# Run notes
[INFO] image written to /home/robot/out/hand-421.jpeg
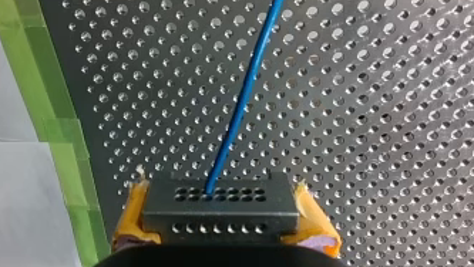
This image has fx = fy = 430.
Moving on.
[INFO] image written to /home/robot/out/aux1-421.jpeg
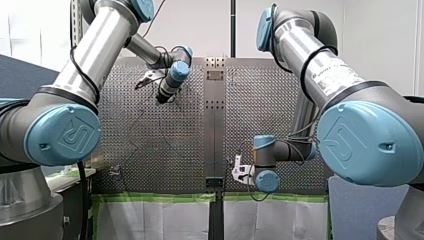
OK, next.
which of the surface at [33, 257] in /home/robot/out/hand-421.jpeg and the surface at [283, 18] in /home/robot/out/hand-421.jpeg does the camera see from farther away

surface at [33, 257] in /home/robot/out/hand-421.jpeg

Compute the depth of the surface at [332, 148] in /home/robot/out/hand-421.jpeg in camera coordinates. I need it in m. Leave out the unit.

0.412

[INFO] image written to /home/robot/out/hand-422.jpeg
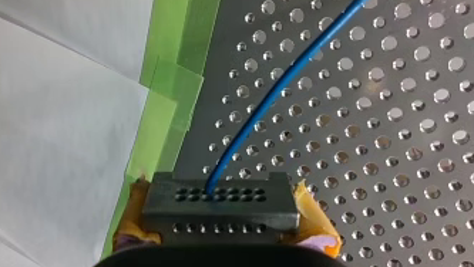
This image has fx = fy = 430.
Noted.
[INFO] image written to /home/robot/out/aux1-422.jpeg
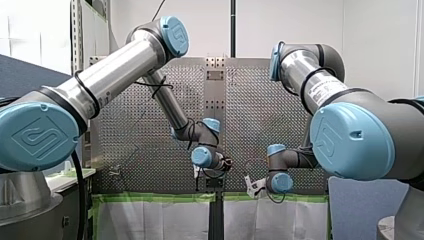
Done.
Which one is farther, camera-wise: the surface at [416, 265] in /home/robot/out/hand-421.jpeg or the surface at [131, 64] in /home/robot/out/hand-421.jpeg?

surface at [416, 265] in /home/robot/out/hand-421.jpeg

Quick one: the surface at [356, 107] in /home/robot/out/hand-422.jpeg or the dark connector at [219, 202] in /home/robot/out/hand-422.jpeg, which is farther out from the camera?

surface at [356, 107] in /home/robot/out/hand-422.jpeg

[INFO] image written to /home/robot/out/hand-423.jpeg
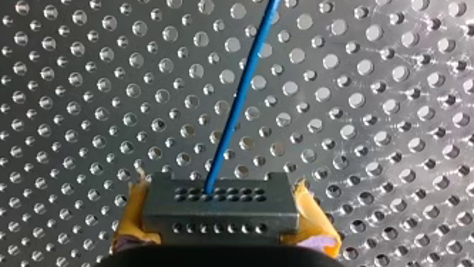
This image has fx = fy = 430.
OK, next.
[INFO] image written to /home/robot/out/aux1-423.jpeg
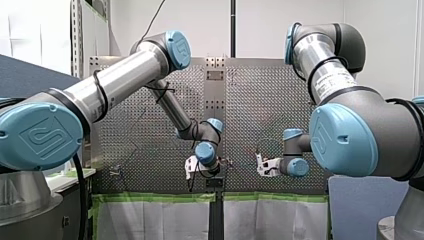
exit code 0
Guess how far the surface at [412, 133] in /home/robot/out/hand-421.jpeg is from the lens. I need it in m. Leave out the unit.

0.398

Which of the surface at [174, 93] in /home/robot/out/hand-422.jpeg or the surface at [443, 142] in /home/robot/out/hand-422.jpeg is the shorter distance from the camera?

surface at [443, 142] in /home/robot/out/hand-422.jpeg

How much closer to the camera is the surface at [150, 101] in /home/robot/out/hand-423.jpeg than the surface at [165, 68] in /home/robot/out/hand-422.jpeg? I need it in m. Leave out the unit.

0.045

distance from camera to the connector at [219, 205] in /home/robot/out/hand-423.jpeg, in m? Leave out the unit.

0.112

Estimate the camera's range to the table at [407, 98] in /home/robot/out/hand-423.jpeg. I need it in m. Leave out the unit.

0.261

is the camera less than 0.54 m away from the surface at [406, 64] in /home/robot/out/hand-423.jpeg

Yes.

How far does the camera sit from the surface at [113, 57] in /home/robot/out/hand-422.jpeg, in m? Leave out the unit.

0.338

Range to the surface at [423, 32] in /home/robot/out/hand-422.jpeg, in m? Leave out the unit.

0.263

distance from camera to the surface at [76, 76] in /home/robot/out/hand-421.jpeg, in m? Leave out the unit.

0.403

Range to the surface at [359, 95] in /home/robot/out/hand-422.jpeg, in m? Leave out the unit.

0.284

